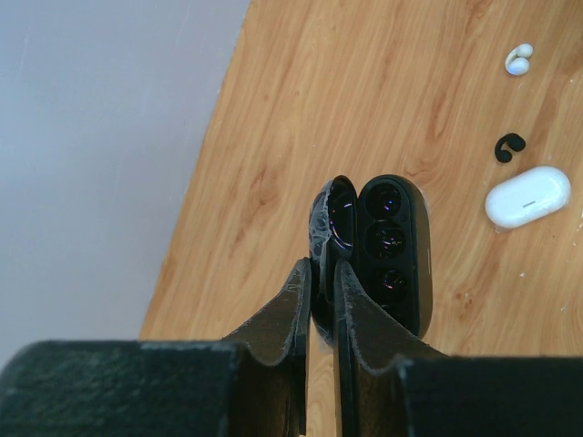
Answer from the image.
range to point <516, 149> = 33 centimetres
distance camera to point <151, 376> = 3 centimetres
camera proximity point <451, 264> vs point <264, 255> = point <451, 264>
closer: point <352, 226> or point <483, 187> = point <352, 226>
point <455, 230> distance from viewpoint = 36 centimetres
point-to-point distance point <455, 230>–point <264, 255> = 24 centimetres
